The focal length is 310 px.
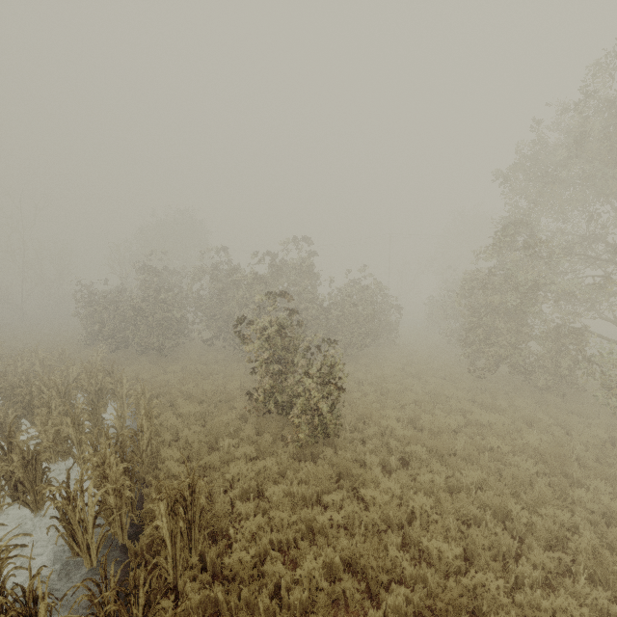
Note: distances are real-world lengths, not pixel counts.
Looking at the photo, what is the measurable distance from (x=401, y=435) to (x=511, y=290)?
27.3 ft

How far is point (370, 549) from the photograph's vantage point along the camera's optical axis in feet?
17.4

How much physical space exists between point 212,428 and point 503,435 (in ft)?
29.3

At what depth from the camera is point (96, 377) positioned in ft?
38.5

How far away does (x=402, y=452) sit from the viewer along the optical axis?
28.0 feet

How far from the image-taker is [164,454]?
8008 millimetres

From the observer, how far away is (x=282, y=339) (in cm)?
979

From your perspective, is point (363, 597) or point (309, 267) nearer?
point (363, 597)

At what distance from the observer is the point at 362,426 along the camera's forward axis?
33.6ft

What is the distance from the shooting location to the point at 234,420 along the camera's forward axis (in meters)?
10.2

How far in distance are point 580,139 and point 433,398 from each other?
10.0 metres

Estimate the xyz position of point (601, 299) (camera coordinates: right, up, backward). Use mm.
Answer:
(10766, 337, -11352)

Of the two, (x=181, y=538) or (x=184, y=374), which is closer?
(x=181, y=538)

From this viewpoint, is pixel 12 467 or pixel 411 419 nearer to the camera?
pixel 12 467

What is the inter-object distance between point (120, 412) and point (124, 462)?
344 cm

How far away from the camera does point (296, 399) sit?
30.1 feet

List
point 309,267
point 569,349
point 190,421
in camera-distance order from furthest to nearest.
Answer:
1. point 309,267
2. point 569,349
3. point 190,421

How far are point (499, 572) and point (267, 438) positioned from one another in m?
5.98

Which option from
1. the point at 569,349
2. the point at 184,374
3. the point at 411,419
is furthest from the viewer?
the point at 184,374

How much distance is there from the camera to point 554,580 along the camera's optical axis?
16.0ft

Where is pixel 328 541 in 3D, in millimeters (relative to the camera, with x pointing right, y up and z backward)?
(369, -4348, -5762)
